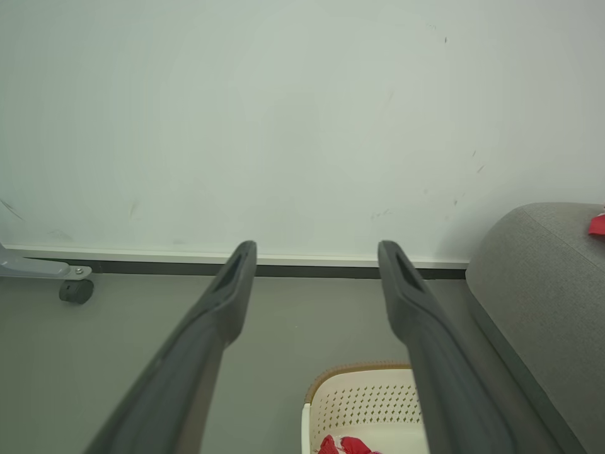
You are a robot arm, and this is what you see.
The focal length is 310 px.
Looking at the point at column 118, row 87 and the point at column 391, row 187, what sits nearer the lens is the point at column 118, row 87.
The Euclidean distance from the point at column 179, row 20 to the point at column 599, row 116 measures 91.2 cm.
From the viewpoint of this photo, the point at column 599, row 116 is 65.4 cm away.
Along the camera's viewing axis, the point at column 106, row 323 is 63.3 cm out.
